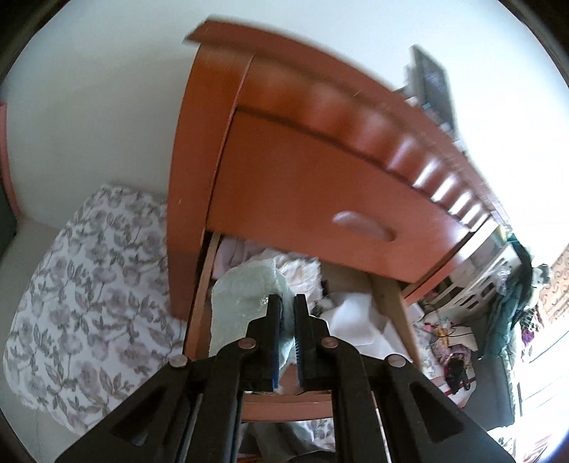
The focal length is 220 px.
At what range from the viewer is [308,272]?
0.315 m

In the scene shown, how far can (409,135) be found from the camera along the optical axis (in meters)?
0.161

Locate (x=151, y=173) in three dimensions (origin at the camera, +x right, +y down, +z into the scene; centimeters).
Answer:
(-41.8, -22.3, 57.1)

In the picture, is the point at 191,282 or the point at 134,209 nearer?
the point at 191,282

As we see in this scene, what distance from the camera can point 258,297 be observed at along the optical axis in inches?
4.73

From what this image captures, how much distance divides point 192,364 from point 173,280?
0.914 ft

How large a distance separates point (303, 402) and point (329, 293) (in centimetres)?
23.4

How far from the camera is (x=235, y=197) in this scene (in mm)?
221

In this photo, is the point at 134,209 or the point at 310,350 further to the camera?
the point at 134,209

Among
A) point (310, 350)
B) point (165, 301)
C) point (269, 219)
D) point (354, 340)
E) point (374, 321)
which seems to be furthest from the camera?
point (165, 301)

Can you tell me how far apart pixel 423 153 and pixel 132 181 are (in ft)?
2.532

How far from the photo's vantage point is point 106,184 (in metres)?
0.549

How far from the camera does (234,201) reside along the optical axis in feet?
0.737

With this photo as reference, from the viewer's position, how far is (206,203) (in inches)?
8.55

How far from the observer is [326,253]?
286 mm

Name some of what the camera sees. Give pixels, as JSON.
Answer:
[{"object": "pale mint lace underwear", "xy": [245, 303]}]

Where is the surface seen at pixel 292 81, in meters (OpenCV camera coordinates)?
(0.007, -0.126, 0.134)

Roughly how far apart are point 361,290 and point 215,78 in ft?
1.443
